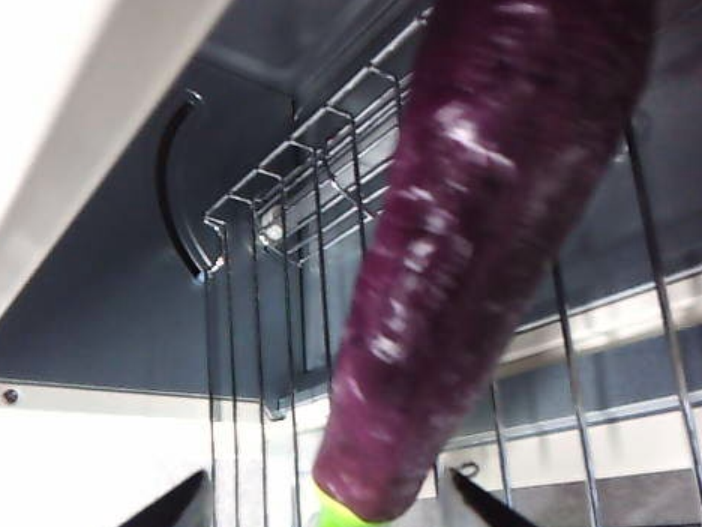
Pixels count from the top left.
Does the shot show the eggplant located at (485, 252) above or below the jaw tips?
above
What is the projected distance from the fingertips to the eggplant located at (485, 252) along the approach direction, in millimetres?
19 mm
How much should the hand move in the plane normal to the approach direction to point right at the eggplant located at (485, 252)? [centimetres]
3.1 cm right, 4.2 cm up
